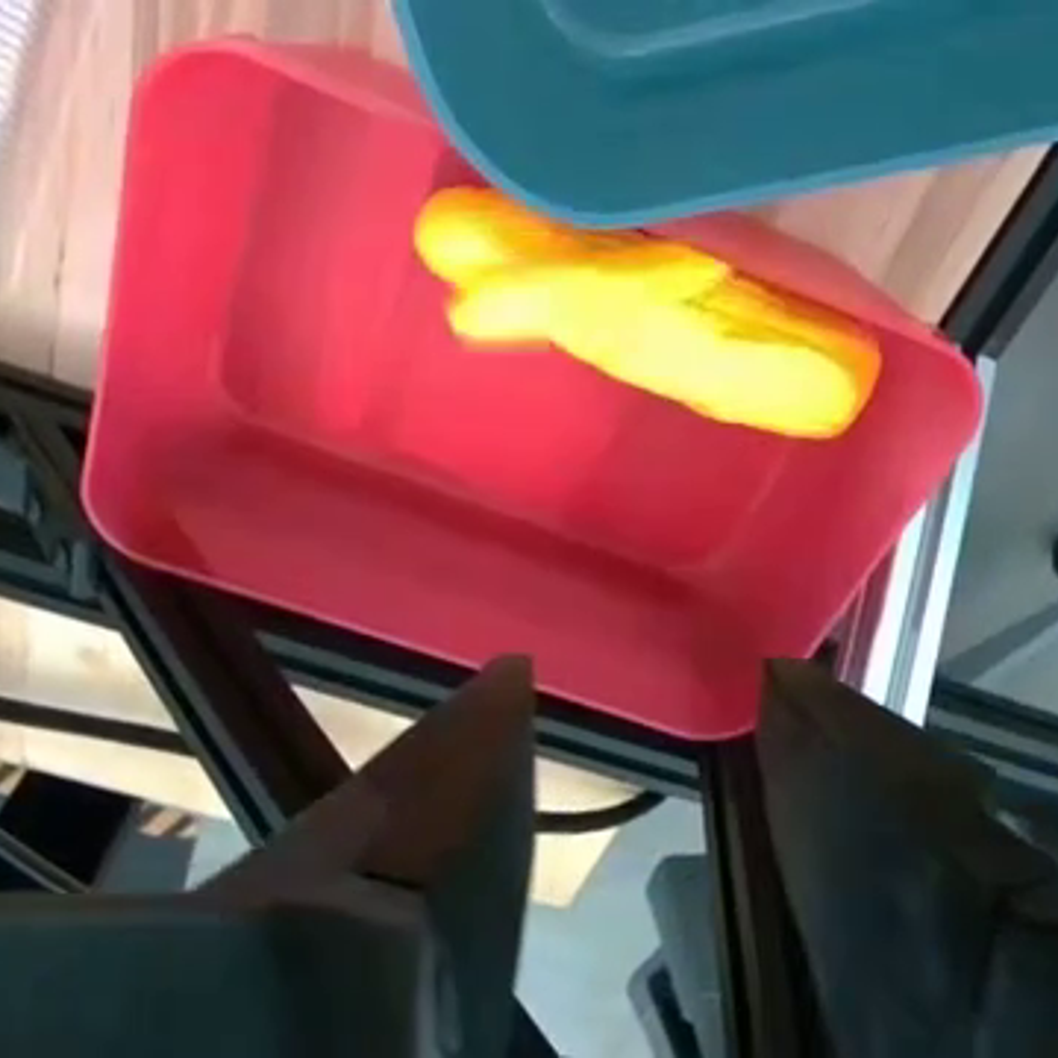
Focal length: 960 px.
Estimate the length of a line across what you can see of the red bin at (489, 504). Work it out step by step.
Real span: about 19.5 cm
Opposite edges: (116, 264), (907, 520)
Apparent span = sqrt((907 - 116)^2 + (520 - 264)^2) = 831 px
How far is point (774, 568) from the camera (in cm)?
29.6
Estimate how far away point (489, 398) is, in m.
0.292
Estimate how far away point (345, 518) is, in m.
0.291
